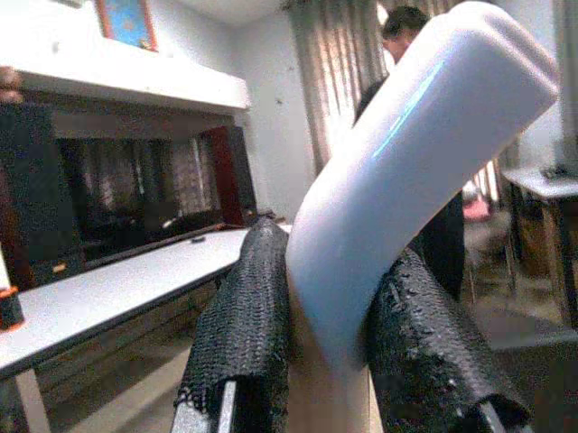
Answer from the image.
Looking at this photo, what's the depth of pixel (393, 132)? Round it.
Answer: roughly 7 cm
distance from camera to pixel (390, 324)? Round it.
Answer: roughly 6 cm
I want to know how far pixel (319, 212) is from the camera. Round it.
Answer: roughly 7 cm
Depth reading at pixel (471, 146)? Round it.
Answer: roughly 7 cm
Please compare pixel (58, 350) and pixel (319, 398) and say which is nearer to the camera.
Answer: pixel (319, 398)
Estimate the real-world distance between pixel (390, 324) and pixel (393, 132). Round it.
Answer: roughly 3 cm
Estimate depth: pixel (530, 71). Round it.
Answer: roughly 6 cm
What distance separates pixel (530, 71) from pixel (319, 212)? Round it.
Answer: roughly 5 cm
